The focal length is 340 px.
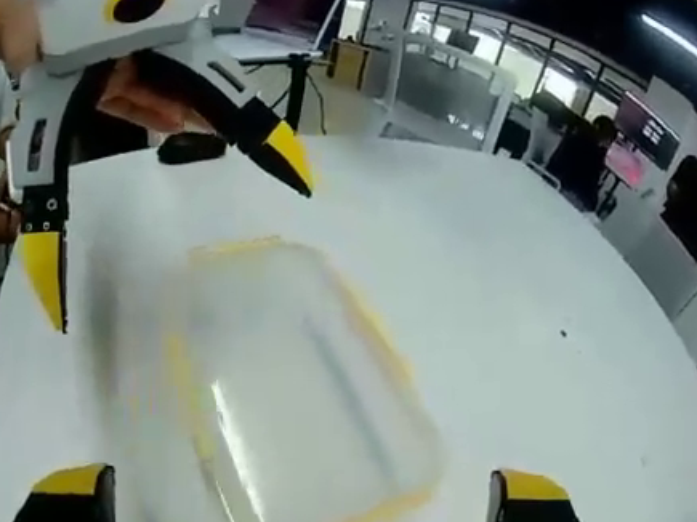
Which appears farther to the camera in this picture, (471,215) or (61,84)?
(471,215)

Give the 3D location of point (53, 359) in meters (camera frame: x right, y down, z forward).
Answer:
(-0.223, 0.069, 0.176)

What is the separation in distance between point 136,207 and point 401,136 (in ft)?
3.519

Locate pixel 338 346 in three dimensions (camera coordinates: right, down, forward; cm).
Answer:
(-0.7, 6.8, 26.3)

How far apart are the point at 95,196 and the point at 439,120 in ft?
3.760

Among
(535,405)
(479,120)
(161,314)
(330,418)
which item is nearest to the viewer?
(330,418)

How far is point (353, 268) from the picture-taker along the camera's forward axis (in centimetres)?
33.9

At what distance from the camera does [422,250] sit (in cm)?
39.6

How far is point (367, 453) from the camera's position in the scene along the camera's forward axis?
0.663ft

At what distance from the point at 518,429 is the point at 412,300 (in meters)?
0.161

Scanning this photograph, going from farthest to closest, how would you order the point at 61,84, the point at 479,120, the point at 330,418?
the point at 479,120 → the point at 330,418 → the point at 61,84

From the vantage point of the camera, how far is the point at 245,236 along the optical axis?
1.101 feet

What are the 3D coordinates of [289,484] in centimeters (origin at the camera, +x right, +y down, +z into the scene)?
(-3.3, 13.7, 17.3)

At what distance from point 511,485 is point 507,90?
1.166 meters

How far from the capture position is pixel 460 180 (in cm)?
62.0

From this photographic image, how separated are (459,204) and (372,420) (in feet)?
1.330

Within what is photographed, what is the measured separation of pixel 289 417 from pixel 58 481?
0.166m

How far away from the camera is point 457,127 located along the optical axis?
1.130 metres

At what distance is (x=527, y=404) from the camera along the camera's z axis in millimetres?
268

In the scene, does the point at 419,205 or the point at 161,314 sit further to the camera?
the point at 419,205

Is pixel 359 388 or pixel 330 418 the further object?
pixel 359 388

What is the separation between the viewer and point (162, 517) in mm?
131

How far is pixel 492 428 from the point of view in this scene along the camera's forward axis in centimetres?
24.0
